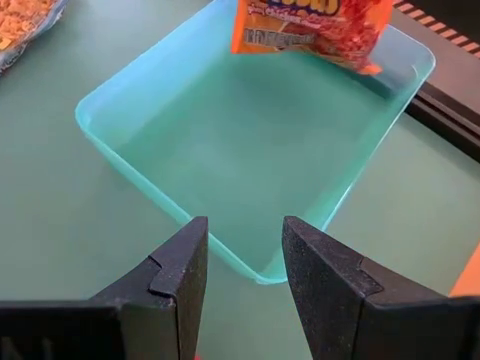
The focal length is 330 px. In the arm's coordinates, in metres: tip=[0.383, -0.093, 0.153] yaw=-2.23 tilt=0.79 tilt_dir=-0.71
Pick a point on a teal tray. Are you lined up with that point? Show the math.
Teal tray: at (205, 161)
Spot straight below the gripper: (225, 289)
Offset right in the image ≈ -0.018 m
Offset up in the image ≈ 0.108 m
Image right, in the arm's axes = (cos(yaw), sin(yaw)) = (cos(-2.23), sin(-2.23)) = (-0.612, -0.790)
Image up, in the arm's axes = (-sin(yaw), cos(yaw)) = (0.790, -0.612)
Move = offset right × image right + offset up × image up = -0.018 × (-0.612, -0.790) + 0.108 × (0.790, -0.612) = (0.096, -0.052) m
Goal = tip + move = (0.383, -0.093) + (0.096, -0.052) = (0.479, -0.145) m
Length of the move = √(0.096² + (-0.052)²) = 0.109 m
Lined up (within 0.02 m)? 0.109 ≥ 0.02, so no
